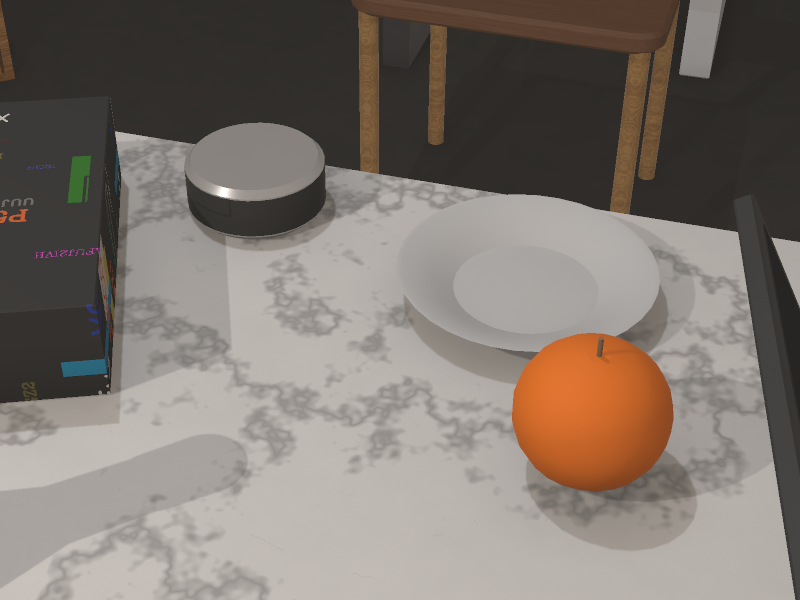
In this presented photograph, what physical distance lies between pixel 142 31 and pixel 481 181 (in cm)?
86.6

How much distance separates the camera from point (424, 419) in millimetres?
685

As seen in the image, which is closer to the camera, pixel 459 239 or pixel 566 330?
pixel 566 330

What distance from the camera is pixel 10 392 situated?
2.255ft

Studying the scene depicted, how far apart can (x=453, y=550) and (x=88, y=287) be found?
0.733 feet

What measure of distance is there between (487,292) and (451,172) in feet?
5.247

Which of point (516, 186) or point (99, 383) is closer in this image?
point (99, 383)

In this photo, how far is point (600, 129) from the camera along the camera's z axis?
8.084 feet

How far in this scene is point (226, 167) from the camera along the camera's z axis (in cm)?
80.5

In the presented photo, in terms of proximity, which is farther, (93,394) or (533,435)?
(93,394)

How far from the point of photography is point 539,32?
179.7 centimetres

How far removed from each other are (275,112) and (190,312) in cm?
179.0

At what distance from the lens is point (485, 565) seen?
609 millimetres

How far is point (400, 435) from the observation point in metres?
0.675

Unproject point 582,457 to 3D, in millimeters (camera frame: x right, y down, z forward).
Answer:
(82, 71, 607)

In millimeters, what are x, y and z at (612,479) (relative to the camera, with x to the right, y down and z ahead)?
(97, 82, 616)

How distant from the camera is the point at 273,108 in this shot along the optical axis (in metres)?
2.514

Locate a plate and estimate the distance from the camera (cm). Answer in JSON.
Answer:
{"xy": [526, 271], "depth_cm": 77.7}
